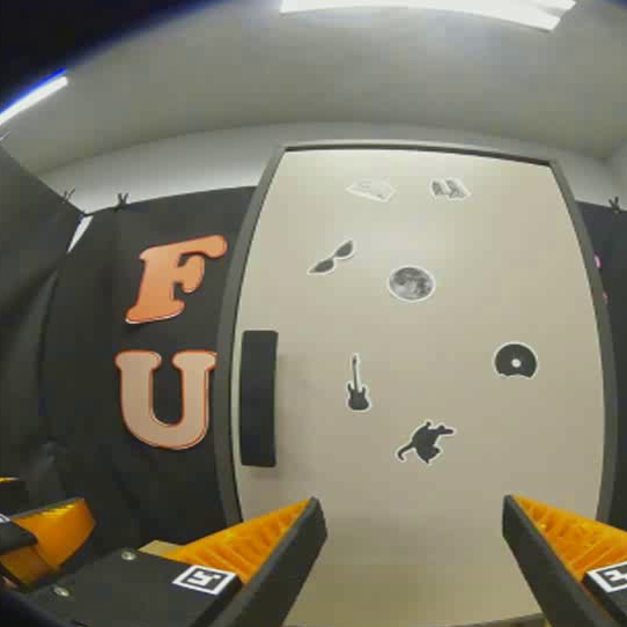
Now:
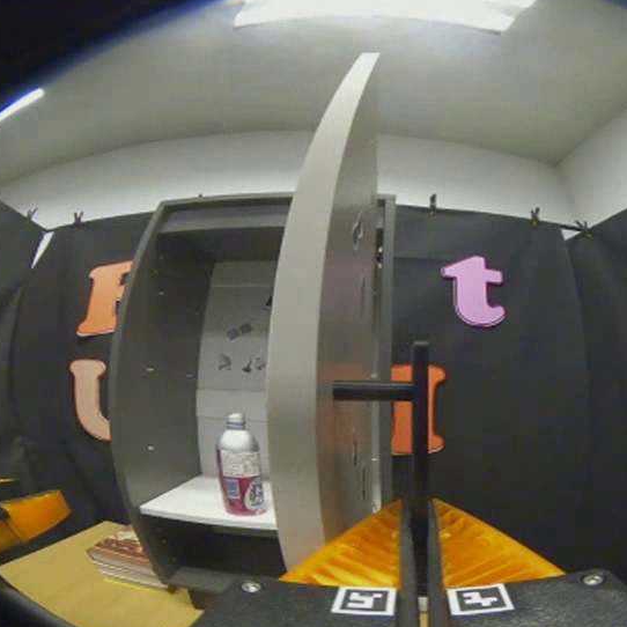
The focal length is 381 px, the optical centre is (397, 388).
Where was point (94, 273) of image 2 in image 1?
[145, 255]
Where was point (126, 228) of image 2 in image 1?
[186, 208]
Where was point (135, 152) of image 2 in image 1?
[181, 141]
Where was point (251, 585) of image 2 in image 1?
on the gripper
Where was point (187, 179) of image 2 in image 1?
[242, 165]
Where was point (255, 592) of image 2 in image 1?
on the gripper
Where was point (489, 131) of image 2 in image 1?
[545, 125]
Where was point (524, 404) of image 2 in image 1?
[626, 390]
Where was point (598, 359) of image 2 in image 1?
out of view
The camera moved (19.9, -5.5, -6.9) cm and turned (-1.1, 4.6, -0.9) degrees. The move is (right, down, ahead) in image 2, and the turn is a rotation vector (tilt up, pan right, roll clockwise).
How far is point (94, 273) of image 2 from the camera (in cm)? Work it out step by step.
Same point in image 1: (145, 255)
Lens distortion: too large to triangulate
Estimated depth ≈ 91.2 cm
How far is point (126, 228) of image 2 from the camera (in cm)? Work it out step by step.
Same point in image 1: (186, 208)
Lens distortion: too large to triangulate
Estimated depth ≈ 96.0 cm
